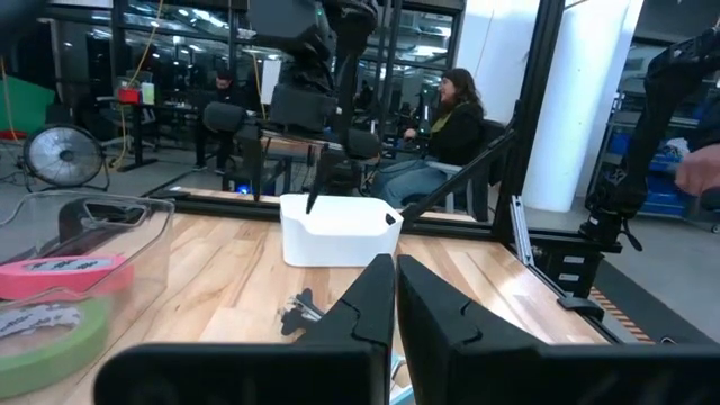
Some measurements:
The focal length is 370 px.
Relative to the camera, is pixel (582,62) nearer than pixel (145,271)?
Answer: no
Compare pixel (177,80) with pixel (452,249): which one is closer to the camera? Reply in plain English.
Answer: Looks like pixel (452,249).
Hey, which is nearer the camera, pixel (88,285) or pixel (124,41)? Reply in plain English.
Answer: Pixel (88,285) is nearer.
